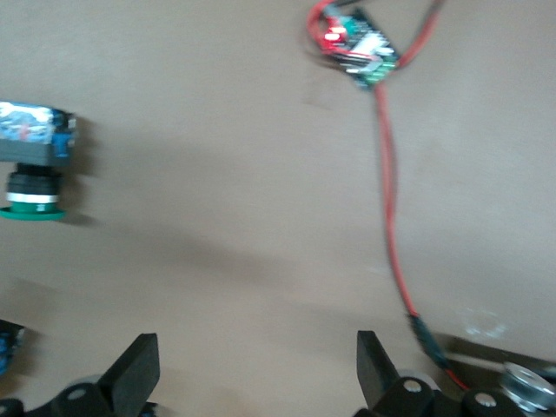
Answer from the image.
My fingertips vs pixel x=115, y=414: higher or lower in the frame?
Higher
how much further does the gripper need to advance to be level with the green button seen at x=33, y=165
0.071 meters
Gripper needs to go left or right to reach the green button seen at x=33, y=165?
Left
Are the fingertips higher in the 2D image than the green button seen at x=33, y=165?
No
